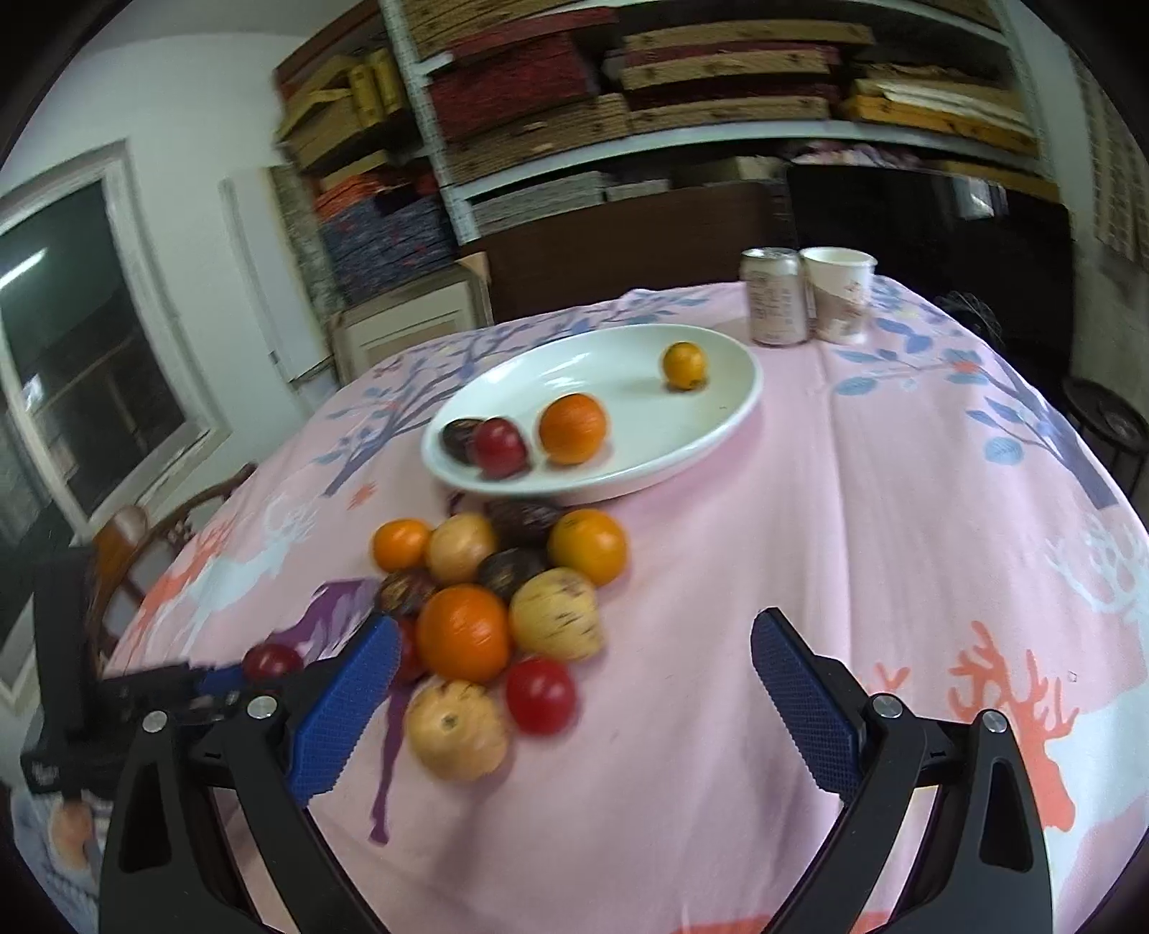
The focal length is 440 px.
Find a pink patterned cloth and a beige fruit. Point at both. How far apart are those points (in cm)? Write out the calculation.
Pink patterned cloth: at (903, 497), depth ≈ 19.4 cm
Beige fruit: at (552, 608), depth ≈ 17.1 cm
Difference across the image ≈ 19.2 cm
Depth difference = 19.4 - 17.1 = 2.3 cm
Total distance = sqrt(difference across the image^2 + depth difference^2) = sqrt(19.2^2 + 2.3^2) = 19.3 cm
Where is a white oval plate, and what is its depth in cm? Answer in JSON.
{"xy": [664, 429], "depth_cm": 30.6}
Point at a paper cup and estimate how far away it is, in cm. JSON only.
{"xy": [839, 276], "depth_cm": 31.1}
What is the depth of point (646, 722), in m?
0.155
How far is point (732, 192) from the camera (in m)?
0.897
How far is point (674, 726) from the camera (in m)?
0.149
